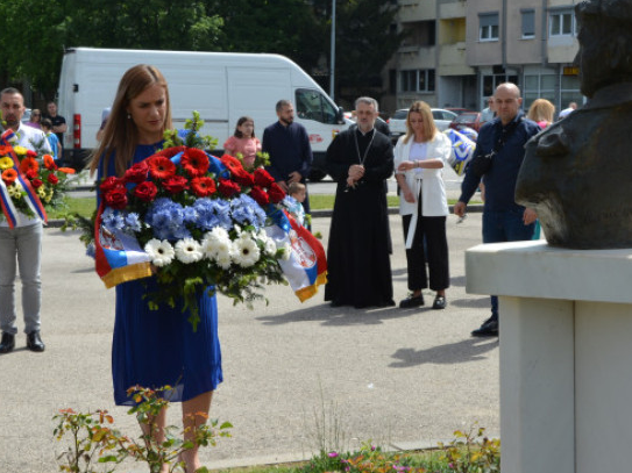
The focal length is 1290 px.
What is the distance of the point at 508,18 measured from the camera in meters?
64.7

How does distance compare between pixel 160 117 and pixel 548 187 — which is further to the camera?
pixel 160 117

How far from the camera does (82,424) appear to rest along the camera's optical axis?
469cm

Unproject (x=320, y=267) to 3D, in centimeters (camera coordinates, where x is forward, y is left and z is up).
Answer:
(604, -2, -15)

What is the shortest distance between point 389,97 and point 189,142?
6950cm

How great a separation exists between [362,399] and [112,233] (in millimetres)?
3324

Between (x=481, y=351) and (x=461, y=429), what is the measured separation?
268 centimetres

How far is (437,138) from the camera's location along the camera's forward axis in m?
13.1

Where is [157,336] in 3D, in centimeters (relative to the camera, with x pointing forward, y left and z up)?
(593, 73, -46)

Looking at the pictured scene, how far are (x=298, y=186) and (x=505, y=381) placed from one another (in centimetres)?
779

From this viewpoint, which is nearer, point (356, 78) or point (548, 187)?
point (548, 187)

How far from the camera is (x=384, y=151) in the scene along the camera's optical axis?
13.1 metres

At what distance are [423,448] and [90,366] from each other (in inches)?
139

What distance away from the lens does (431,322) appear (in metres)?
11.9

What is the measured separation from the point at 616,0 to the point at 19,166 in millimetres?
7587

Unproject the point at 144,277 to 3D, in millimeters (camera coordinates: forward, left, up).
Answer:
(5621, 750, -179)

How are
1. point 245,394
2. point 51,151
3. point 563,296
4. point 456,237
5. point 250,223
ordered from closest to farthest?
point 563,296, point 250,223, point 245,394, point 51,151, point 456,237

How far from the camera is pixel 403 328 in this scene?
11572mm

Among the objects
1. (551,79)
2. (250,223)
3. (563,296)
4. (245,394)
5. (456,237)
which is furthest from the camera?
(551,79)

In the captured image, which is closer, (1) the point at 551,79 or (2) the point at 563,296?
(2) the point at 563,296

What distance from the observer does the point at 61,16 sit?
207 feet

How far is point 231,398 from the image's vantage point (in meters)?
8.59

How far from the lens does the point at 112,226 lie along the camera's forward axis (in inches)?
222
